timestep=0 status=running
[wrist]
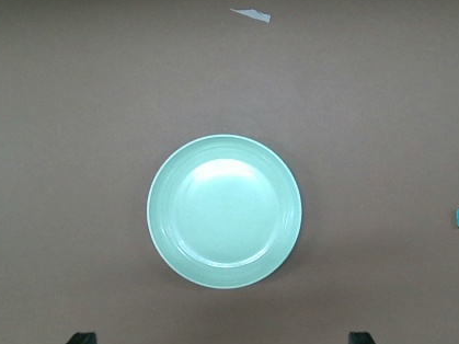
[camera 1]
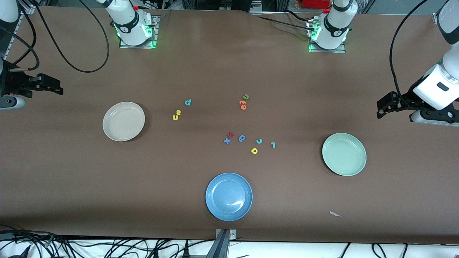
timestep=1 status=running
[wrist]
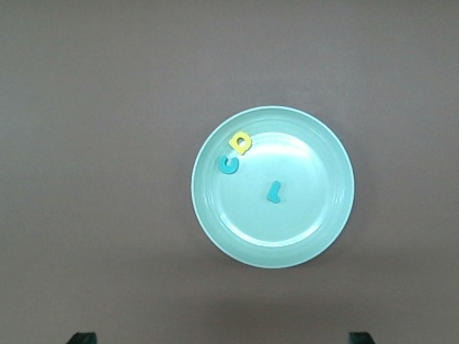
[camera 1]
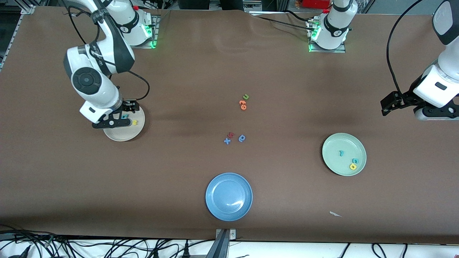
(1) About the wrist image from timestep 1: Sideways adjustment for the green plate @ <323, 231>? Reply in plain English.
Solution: Maybe 9.9 centimetres to the right.
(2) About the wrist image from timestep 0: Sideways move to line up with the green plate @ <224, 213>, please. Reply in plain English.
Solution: Something like 2.6 centimetres to the left.
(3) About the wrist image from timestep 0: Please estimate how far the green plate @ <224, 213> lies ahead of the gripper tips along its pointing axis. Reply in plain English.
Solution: About 39.9 centimetres along the axis.
